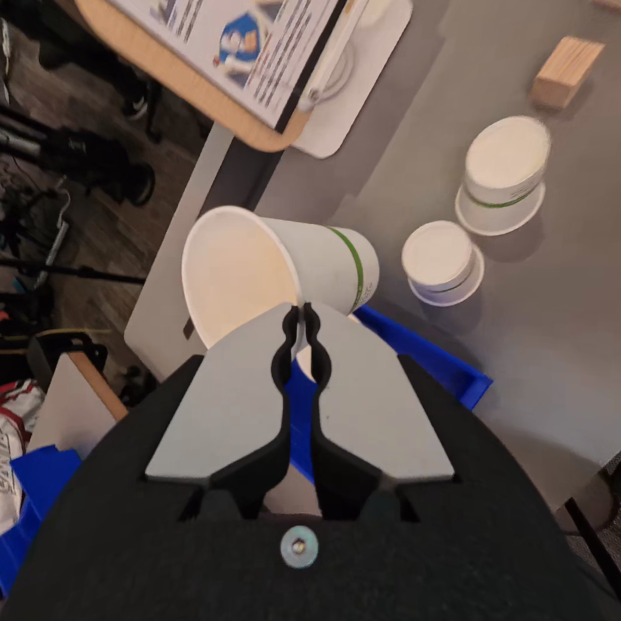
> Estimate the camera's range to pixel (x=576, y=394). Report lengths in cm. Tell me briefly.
About 34.5 cm from the camera.
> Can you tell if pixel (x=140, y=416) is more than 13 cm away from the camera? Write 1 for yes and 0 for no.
0
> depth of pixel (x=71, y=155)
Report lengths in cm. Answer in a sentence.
It's about 164.6 cm away.
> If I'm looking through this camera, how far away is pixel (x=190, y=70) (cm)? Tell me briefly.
Close to 32.3 cm.
